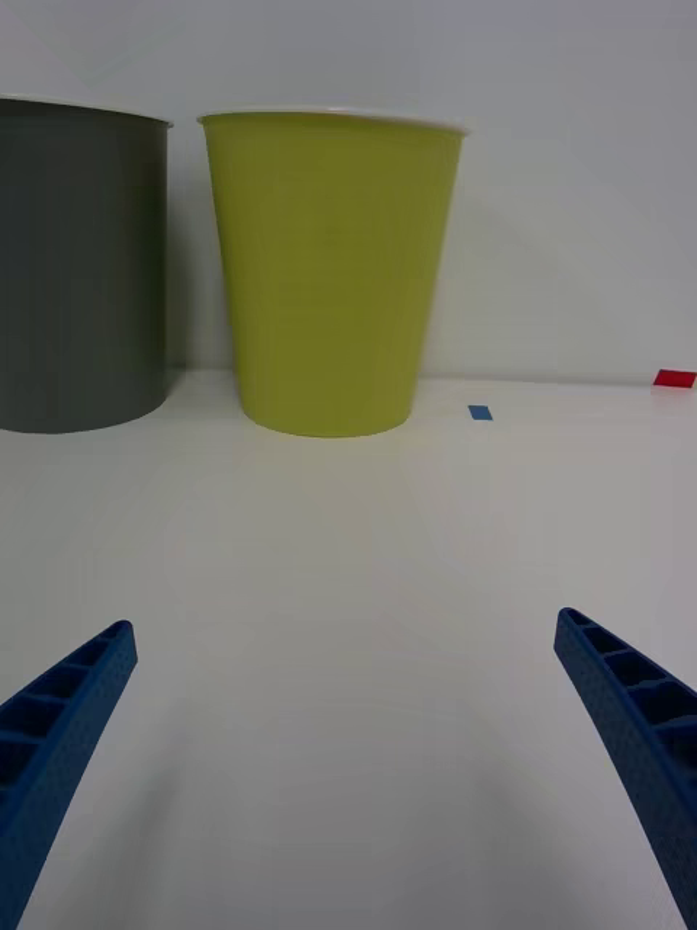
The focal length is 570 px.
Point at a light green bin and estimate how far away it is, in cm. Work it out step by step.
Pixel: (330, 253)
Edges: (332, 111), (332, 435)
Apparent size = 435 − 111 = 324 px
Actual size ≈ 22.6 cm
Distance = focal length × actual size ÷ apparent size = 570 × 22.6 ÷ 324 = 39.8 cm
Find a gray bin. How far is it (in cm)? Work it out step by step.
Pixel: (83, 218)
Edges: (84, 108), (84, 429)
Apparent size = 429 − 108 = 321 px
Actual size ≈ 22.5 cm
Distance = focal length × actual size ÷ apparent size = 570 × 22.5 ÷ 321 = 40.0 cm
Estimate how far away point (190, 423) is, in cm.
48.2
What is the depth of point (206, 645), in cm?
25.2
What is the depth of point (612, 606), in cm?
28.7
